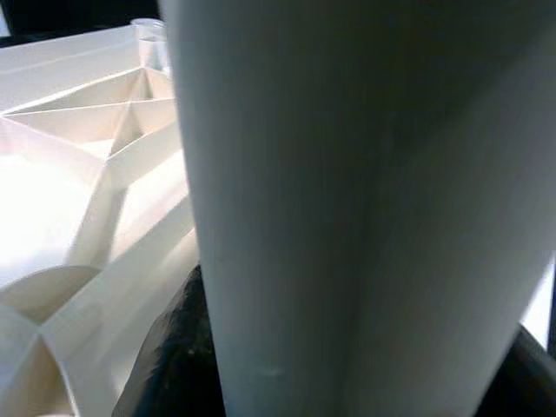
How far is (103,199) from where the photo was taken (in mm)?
248

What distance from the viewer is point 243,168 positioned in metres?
0.050

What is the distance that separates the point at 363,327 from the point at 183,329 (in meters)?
0.030

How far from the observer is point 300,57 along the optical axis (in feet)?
0.137

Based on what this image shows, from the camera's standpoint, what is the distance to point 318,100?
43 millimetres

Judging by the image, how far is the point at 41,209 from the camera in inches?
9.28

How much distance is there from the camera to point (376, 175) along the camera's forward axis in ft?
0.146

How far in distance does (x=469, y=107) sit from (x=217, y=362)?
5.5cm

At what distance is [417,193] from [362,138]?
0.034ft

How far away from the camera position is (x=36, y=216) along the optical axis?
23.0 centimetres

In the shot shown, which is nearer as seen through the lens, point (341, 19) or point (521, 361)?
point (341, 19)

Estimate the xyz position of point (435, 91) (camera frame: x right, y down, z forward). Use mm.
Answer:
(19, -13, 41)

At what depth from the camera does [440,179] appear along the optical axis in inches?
1.77

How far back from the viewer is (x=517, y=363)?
0.061 metres

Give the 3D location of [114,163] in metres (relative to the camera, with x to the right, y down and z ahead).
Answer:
(-0.123, -0.031, 0.265)

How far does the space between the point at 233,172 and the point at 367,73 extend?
0.022 m

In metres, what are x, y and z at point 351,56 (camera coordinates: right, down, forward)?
(0.008, -0.017, 0.040)

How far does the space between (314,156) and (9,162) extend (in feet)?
0.955
